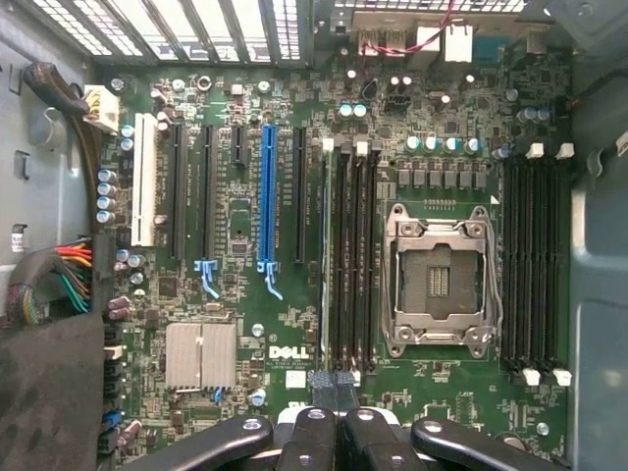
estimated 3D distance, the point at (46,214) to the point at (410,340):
23.7cm
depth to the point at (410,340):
25.7cm
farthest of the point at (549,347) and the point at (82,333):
The point at (549,347)
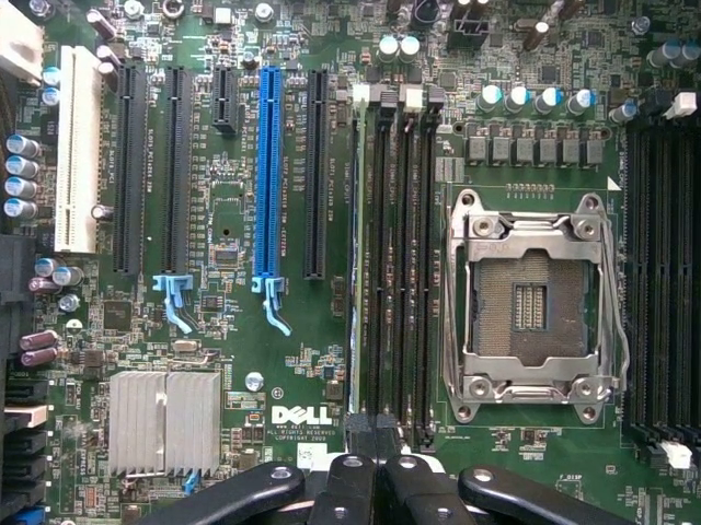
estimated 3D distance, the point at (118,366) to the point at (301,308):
8.6cm
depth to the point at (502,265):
18.9cm
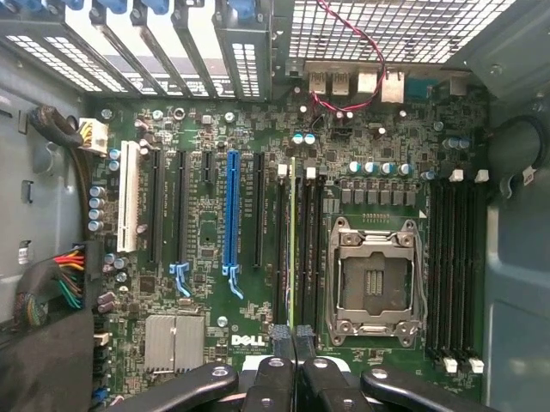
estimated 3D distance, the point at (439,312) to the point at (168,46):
27.5cm
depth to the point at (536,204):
22.9cm
